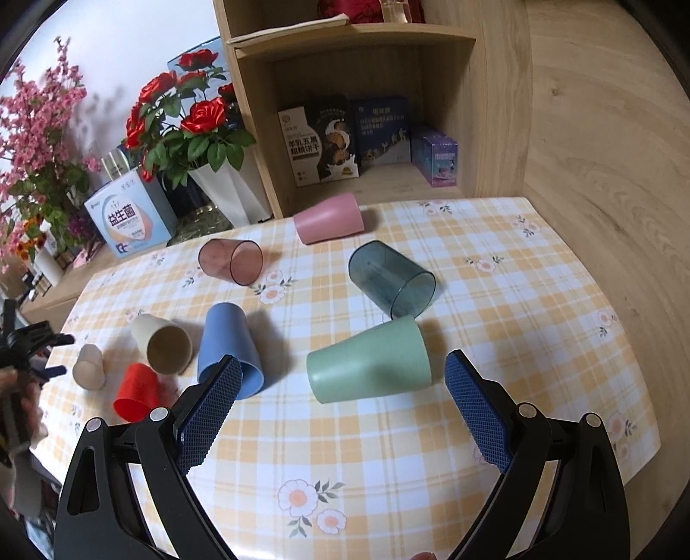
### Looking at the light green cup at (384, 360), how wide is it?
60 millimetres

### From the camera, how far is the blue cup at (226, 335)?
259 millimetres

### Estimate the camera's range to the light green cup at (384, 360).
215 millimetres

